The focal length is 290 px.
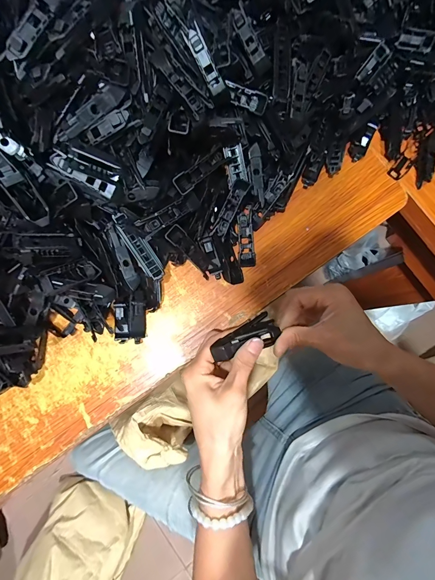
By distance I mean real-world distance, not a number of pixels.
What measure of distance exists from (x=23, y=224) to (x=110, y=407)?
201 millimetres

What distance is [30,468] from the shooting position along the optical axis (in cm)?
29.7

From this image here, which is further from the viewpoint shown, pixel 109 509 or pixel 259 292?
pixel 109 509

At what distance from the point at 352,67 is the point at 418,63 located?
0.244 ft

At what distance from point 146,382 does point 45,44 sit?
1.000 ft

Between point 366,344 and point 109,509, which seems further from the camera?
point 109,509

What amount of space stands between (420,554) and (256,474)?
0.797 feet

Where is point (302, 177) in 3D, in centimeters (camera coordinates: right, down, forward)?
(10.3, -13.6, 34.8)

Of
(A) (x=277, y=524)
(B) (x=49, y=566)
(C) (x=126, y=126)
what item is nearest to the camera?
(C) (x=126, y=126)

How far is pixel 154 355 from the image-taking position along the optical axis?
318mm

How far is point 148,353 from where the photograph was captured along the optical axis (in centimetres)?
31.8

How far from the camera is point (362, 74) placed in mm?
329

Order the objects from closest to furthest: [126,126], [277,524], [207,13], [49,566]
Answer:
[126,126] < [207,13] < [277,524] < [49,566]

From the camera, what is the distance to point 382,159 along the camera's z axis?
1.173ft

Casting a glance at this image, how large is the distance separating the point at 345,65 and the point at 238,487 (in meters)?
0.455

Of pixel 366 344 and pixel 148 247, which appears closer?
pixel 366 344

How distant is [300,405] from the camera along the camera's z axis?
1.339ft

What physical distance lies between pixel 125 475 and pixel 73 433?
20.4cm

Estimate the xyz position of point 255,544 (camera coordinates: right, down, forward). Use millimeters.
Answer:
(48, 321, 362)

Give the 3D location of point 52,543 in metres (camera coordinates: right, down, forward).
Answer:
(-0.397, 0.608, 0.687)

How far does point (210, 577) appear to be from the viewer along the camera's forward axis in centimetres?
25.5

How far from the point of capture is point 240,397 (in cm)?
24.7

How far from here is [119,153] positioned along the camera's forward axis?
10.58 inches
